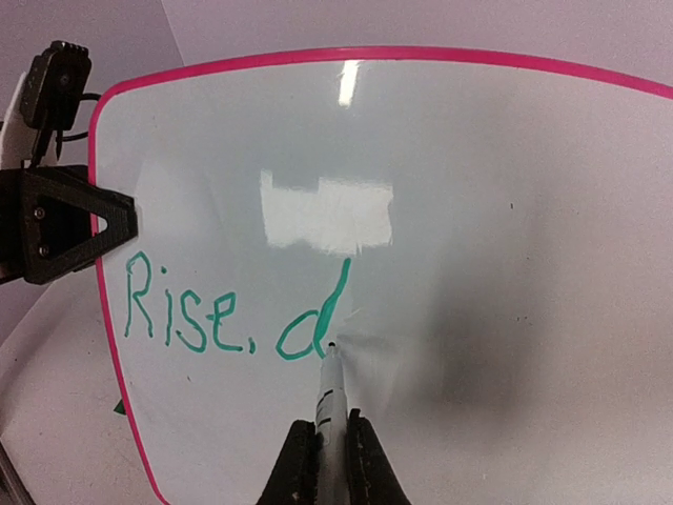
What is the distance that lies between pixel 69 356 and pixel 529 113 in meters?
0.57

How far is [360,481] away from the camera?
6.7 cm

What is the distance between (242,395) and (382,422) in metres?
0.07

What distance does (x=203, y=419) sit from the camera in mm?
180

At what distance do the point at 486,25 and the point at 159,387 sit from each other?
0.55 meters

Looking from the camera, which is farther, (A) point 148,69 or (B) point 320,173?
(A) point 148,69

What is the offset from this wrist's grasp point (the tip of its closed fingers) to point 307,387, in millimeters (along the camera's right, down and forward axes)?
(-12, 10, 65)

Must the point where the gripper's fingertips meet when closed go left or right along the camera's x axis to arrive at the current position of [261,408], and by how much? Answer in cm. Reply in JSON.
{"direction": "left", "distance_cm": 3.6}

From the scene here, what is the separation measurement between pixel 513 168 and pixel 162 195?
150 mm

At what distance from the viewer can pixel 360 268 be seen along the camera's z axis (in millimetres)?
141

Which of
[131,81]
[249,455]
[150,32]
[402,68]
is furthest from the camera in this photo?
[150,32]

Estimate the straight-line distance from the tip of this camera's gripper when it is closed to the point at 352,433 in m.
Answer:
0.01

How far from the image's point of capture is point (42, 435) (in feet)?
1.07

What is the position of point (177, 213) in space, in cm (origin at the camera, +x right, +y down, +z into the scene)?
(-6.9, -1.9, 15.6)

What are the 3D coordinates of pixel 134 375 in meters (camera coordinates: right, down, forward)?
(-0.115, 0.072, 0.187)

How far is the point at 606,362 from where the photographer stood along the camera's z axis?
122mm

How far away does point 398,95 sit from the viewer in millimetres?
124

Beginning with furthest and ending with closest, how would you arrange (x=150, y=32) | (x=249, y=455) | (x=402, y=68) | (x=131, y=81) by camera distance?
(x=150, y=32), (x=249, y=455), (x=131, y=81), (x=402, y=68)

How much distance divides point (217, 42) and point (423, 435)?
2.501ft

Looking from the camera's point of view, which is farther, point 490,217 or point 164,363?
point 164,363

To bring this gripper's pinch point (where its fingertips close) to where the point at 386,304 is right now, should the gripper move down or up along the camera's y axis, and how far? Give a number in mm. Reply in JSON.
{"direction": "up", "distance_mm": 31}

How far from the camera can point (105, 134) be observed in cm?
15.7

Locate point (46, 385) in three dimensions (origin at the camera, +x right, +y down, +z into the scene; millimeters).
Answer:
(-393, 184, 381)

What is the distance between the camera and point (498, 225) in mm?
125

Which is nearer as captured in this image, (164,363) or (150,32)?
(164,363)

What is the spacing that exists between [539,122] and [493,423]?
128 mm

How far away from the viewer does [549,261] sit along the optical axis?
0.12 m
